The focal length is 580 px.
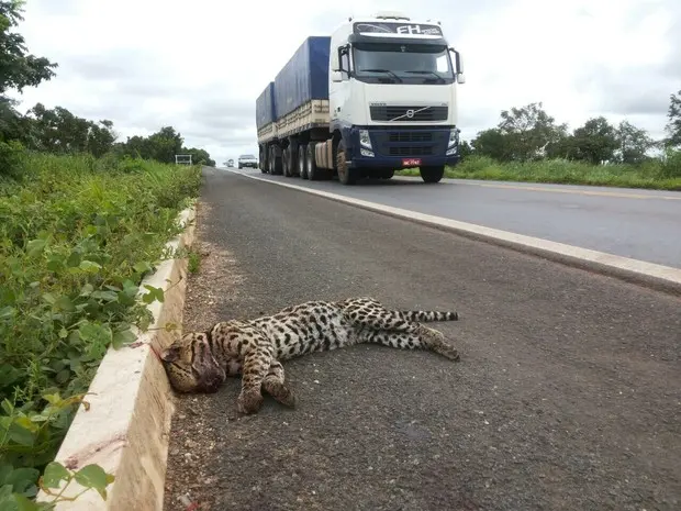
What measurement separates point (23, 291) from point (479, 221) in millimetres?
7200

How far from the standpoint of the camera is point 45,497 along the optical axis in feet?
5.96

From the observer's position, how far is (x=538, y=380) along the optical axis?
3.23 meters

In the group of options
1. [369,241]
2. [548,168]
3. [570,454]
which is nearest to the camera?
[570,454]

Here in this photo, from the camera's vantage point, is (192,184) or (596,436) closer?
(596,436)

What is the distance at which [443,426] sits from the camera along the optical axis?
108 inches

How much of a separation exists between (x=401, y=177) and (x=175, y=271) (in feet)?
66.8

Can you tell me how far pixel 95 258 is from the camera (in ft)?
13.1

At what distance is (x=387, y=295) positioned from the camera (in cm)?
503

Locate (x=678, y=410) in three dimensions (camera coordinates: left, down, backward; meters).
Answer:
(-1.66, 0.76, -2.87)

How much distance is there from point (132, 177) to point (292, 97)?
41.9ft

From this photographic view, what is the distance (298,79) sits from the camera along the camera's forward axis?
23344mm

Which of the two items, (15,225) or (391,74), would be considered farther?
(391,74)

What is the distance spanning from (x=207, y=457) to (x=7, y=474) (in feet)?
2.65

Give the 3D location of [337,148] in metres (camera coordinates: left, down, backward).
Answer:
(0.09, -3.49, -19.16)

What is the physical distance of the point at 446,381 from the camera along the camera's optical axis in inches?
129

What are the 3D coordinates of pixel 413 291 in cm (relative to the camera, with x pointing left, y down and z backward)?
(-64, 32, -514)

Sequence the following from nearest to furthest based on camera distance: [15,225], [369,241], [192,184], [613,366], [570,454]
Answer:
[570,454], [613,366], [15,225], [369,241], [192,184]

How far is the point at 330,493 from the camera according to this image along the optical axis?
2271 millimetres

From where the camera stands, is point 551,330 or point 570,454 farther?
point 551,330

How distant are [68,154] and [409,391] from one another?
20882 millimetres

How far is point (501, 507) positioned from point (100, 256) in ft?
10.0

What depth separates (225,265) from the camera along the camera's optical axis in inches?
252
